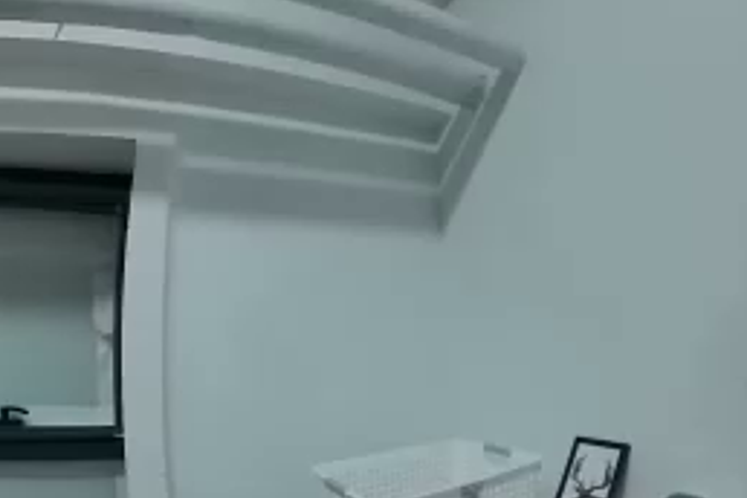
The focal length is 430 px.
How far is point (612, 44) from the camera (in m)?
0.97
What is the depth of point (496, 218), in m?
1.38
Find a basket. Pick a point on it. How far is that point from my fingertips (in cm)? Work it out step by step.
Where the fingertips would meet: pixel (386, 496), depth ~ 10.7 cm
Basket: pixel (424, 476), depth ~ 88.9 cm
Forward = object depth - fingertip depth = 88.9 - 10.7 = 78.2 cm
Right of the fingertips ~ 3.0 cm
Down from the fingertips ~ 34.1 cm
Straight-line distance = sqrt(forward**2 + right**2 + down**2) = sqrt(78.2**2 + 3.0**2 + 34.1**2) = 85.4 cm
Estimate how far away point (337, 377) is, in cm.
139.2
